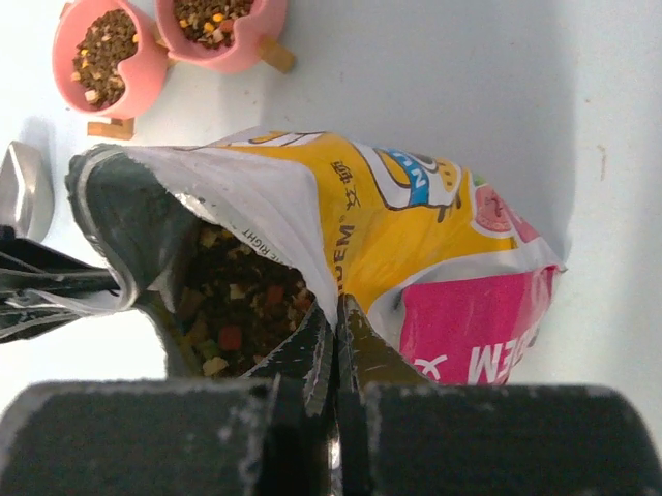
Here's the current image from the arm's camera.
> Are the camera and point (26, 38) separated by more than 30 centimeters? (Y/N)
Y
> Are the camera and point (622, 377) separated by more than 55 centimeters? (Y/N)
N
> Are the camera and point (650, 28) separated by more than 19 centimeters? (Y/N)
Y
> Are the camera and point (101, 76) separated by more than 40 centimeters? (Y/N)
Y
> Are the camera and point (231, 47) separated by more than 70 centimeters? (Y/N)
N
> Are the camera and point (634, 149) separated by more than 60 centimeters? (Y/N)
N
